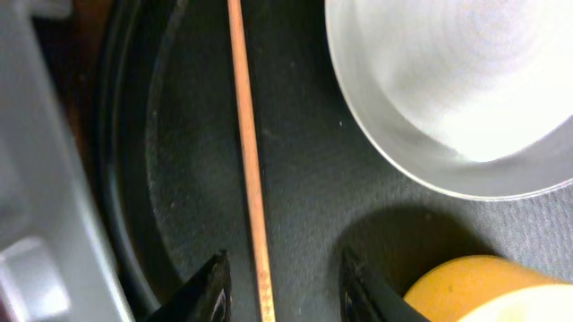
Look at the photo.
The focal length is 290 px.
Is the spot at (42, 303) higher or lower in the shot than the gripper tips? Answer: lower
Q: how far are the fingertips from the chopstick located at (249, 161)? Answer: approximately 6.6 cm
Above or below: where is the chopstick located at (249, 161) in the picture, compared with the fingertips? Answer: above
